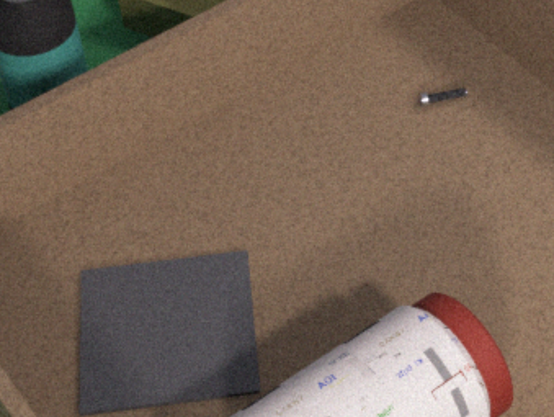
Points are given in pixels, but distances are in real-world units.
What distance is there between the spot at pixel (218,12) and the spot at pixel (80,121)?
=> Approx. 10.4 cm.
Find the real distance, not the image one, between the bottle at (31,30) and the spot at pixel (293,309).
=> Approx. 22.6 cm.
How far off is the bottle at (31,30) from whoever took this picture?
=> Approx. 84.2 cm.
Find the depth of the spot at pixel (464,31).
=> Approx. 93.0 cm.
